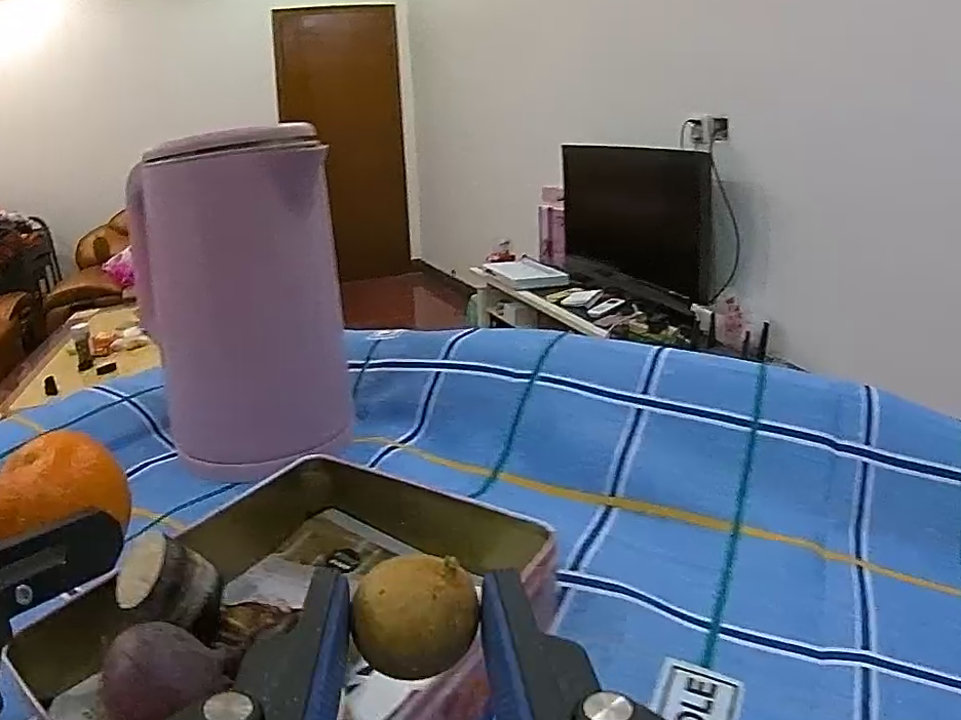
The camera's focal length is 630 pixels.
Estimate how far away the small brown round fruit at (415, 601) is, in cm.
12.2
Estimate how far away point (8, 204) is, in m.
3.563
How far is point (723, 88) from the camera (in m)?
1.489
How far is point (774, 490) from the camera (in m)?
0.332
